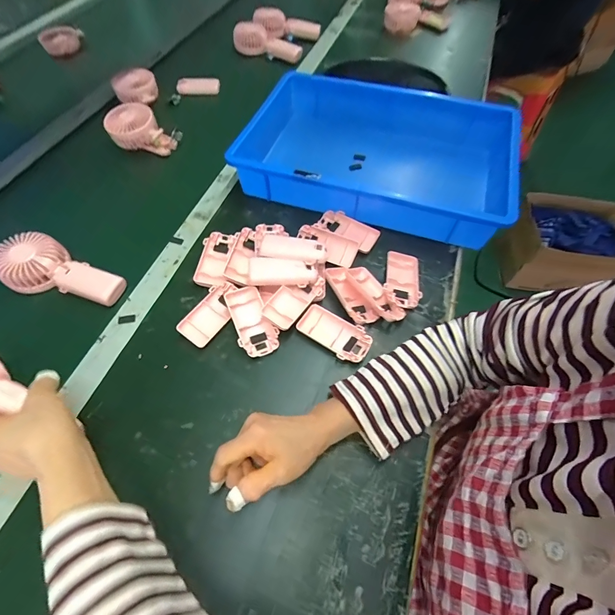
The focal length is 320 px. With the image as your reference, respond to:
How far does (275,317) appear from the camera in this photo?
0.421 m

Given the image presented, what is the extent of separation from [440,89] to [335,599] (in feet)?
2.705

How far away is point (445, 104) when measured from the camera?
1.996ft

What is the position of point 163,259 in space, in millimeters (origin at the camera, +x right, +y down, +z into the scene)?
(-220, -74, 494)

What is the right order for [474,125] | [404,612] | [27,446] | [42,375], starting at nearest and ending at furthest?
1. [27,446]
2. [404,612]
3. [42,375]
4. [474,125]

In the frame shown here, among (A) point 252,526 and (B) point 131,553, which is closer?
(B) point 131,553

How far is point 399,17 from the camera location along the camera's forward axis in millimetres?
974

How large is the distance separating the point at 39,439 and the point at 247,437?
0.552 feet

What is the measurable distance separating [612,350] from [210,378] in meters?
0.379

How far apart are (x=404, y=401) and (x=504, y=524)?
0.479 ft

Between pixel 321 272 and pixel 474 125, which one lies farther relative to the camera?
pixel 474 125

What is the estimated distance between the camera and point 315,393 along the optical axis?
39.5cm

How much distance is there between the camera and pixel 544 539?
0.205 m

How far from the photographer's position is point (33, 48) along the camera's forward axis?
0.820 meters

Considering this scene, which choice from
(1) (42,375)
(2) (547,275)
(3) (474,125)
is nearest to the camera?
(1) (42,375)

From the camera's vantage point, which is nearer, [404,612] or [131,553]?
[131,553]

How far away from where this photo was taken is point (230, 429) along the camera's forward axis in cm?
37.5

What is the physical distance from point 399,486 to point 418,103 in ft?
2.147

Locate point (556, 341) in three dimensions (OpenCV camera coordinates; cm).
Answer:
(20.0, 2.7, 25.9)

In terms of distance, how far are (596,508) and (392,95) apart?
68.4 centimetres

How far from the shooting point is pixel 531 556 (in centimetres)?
20.6

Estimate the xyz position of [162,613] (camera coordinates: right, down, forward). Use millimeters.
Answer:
(-98, 207, 218)

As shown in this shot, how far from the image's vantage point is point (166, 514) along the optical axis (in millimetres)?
331
